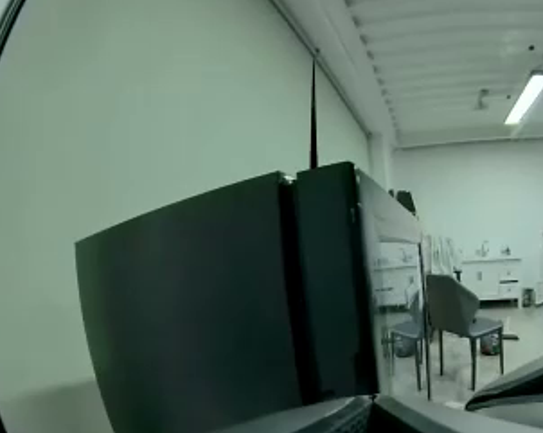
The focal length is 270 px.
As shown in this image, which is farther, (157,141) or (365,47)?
(365,47)

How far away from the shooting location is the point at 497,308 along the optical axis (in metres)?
2.801

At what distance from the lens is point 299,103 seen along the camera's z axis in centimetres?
183.8

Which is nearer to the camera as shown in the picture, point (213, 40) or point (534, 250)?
point (213, 40)

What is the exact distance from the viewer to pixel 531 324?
6.320 feet

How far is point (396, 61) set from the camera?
2.473 meters

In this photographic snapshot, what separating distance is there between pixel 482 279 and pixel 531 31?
320.7 cm

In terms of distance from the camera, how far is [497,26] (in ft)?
5.362

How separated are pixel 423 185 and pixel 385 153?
1.038 meters

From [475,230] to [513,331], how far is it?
6.254 ft

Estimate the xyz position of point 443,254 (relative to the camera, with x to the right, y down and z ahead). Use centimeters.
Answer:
(197.0, 40.2, 270.2)

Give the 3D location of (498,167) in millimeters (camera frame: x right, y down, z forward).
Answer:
(3468, -942, 3305)

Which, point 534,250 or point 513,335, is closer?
point 513,335

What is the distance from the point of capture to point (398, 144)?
4.153 meters

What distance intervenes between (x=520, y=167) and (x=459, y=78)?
2.050m

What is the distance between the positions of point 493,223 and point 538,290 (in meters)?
1.290

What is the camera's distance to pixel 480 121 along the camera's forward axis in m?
3.283

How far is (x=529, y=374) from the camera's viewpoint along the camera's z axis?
0.266ft

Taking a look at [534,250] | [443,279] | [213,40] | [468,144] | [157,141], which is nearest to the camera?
[157,141]

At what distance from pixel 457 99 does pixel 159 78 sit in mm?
3536

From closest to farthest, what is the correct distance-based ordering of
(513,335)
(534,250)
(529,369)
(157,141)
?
(529,369) → (157,141) → (513,335) → (534,250)

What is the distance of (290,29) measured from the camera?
5.772ft

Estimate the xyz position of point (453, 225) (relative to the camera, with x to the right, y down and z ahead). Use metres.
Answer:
(2.775, 0.060, 3.561)
